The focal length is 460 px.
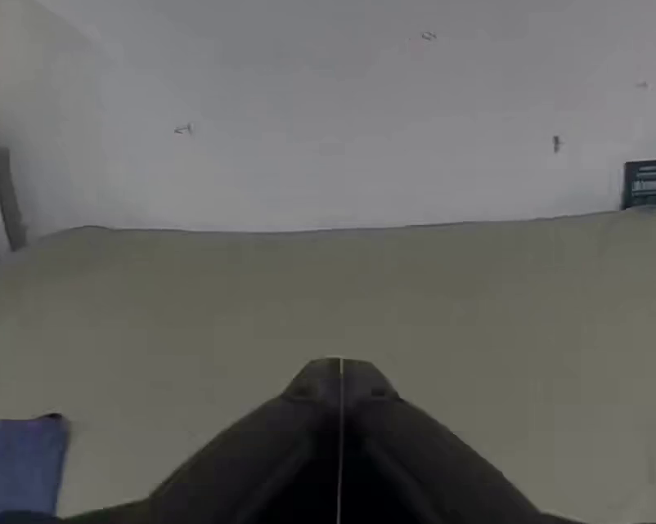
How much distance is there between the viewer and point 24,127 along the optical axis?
3.802 ft

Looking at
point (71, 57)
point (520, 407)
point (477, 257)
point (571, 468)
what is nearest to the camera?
point (571, 468)

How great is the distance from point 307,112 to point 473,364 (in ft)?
2.445

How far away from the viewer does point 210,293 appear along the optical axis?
2.824 ft

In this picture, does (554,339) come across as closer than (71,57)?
Yes

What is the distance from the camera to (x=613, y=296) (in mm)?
705

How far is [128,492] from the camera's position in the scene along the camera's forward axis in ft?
1.432

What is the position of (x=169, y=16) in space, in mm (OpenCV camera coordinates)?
(-410, -602, 1011)

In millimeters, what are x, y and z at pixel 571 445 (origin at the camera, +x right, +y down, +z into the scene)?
(261, 213, 448)

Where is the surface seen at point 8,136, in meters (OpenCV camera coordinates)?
(-0.988, -0.338, 1.173)

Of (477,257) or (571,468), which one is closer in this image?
(571,468)

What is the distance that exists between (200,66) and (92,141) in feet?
1.282

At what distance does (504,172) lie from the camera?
112.4cm

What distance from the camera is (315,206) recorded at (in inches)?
46.81

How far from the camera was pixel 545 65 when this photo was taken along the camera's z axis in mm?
1006

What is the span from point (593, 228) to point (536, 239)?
16.2 centimetres

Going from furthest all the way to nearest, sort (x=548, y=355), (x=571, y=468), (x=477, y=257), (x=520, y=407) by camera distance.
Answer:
(x=477, y=257) → (x=548, y=355) → (x=520, y=407) → (x=571, y=468)

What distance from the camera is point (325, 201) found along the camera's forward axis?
118.3 cm

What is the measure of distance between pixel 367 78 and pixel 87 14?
30.77 inches

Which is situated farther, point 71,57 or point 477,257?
point 71,57

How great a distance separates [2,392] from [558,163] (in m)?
1.290

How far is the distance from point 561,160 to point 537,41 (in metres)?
0.322

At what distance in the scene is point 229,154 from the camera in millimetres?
1149
